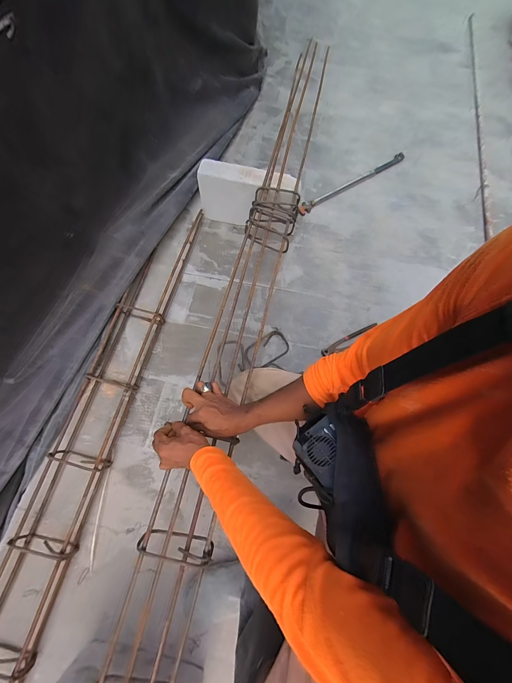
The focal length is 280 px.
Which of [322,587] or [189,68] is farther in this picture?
[189,68]

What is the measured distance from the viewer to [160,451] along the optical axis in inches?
21.19

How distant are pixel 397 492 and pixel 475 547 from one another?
0.408 ft

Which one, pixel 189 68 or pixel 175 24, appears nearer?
pixel 175 24

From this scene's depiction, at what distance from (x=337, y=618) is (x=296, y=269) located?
3.032 ft

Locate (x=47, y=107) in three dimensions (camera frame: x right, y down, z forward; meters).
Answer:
(-0.452, -0.508, 0.608)

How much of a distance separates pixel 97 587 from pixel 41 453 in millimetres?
369

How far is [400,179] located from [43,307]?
1.421m

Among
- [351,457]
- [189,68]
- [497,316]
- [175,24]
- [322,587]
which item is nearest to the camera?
[497,316]

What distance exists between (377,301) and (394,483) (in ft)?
2.513

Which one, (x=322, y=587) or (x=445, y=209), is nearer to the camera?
(x=322, y=587)

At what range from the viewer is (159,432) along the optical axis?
56.6cm

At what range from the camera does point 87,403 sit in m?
0.817

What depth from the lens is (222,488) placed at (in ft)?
1.475

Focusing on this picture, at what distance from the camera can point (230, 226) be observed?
107.1 cm

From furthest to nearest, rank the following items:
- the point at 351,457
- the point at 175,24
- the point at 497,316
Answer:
the point at 175,24, the point at 351,457, the point at 497,316

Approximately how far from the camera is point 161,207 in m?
0.981

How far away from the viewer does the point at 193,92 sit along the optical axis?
104.7 centimetres

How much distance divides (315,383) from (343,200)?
36.96 inches

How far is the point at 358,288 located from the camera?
1002mm

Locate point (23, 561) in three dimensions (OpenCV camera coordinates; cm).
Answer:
(-57.6, 54.7, 69.5)

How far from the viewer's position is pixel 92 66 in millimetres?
671

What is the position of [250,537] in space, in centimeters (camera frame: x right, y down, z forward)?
(-0.7, 26.2, 37.4)
